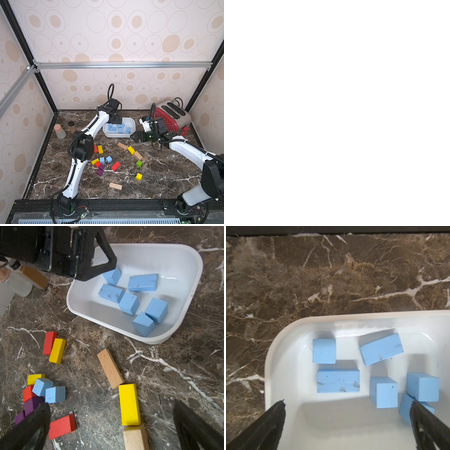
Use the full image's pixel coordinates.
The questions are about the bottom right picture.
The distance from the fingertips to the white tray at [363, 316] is 8.2 cm.
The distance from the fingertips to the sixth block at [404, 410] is 13.3 cm.
